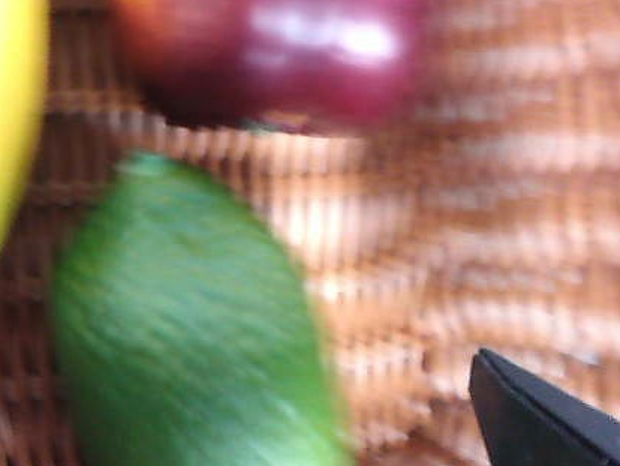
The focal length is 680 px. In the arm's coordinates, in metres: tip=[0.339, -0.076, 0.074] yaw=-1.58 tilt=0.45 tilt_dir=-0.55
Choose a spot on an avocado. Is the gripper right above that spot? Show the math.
Avocado: at (205, 403)
Going straight down, the gripper lands at: (228, 372)
Error right in the image ≈ -0.006 m
Error up in the image ≈ -0.003 m
Image right, in the arm's axes = (cos(yaw), sin(yaw)) = (cos(-1.58), sin(-1.58)) = (-0.009, -1.000)
Image up, in the arm's axes = (-sin(yaw), cos(yaw)) = (1.000, -0.009)
Move = error right × image right + error up × image up = -0.006 × (-0.009, -1.000) + (-0.003) × (1.000, -0.009) = (-0.003, 0.006) m
Target = tip + move = (0.339, -0.076) + (-0.003, 0.006) = (0.336, -0.070) m
Length of the move = √((-0.003)² + 0.006²) = 0.007 m
Lined up (within 0.02 m)? 0.007 < 0.02, so yes
